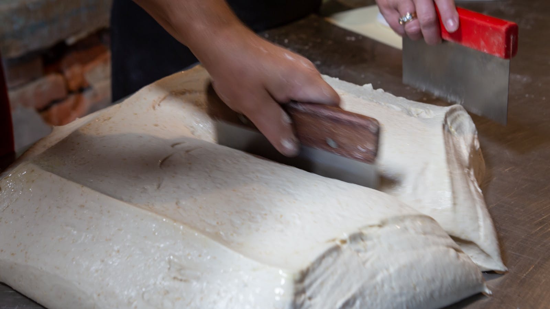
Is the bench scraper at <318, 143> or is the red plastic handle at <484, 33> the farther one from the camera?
The red plastic handle

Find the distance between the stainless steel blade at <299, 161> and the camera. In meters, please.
About 0.755 meters

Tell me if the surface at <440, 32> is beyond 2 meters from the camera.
No

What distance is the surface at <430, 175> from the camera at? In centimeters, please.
About 75.0 centimeters

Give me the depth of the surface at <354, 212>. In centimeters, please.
About 68.3 centimeters

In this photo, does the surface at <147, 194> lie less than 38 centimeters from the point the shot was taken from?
No

